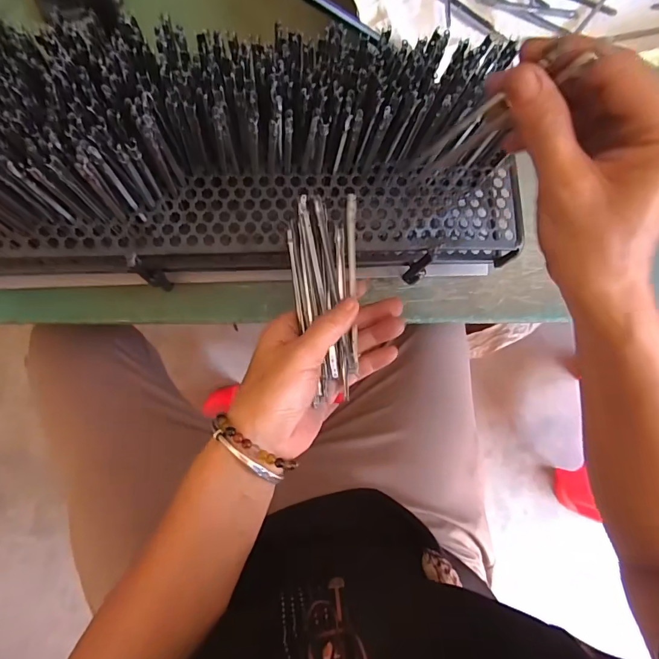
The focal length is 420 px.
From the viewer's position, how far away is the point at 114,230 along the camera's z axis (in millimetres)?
298

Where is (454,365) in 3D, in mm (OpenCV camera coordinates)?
(150, 43, 498)

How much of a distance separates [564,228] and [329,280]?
0.15m

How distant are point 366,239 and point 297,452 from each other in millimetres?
162

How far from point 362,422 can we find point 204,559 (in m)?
0.23

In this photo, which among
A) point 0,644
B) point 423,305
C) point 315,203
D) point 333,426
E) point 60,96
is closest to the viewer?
point 60,96

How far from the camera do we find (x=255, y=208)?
1.012 feet

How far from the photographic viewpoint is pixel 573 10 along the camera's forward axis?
47.7 cm

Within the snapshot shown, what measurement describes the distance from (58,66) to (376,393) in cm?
38.1

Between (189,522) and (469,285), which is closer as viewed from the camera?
(189,522)

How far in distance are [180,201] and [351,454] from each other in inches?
11.60

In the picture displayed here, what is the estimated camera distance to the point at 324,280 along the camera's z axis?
30.2cm

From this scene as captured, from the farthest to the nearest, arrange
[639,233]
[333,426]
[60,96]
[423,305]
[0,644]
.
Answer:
[0,644] > [333,426] > [423,305] > [60,96] > [639,233]

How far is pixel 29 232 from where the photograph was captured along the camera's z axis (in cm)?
28.9

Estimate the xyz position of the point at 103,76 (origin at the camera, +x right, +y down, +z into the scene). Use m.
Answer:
(-0.130, -0.145, 0.240)

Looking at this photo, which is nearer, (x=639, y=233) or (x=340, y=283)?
(x=639, y=233)

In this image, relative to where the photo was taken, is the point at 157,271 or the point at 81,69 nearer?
the point at 81,69

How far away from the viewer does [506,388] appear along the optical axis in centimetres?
103.2

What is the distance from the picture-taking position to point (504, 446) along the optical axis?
3.399 ft

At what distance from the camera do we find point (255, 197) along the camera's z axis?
310 millimetres

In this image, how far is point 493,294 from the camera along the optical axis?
0.42 meters

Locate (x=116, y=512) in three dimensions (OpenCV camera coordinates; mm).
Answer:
(-223, 192, 436)

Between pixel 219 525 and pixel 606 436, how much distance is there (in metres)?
0.25
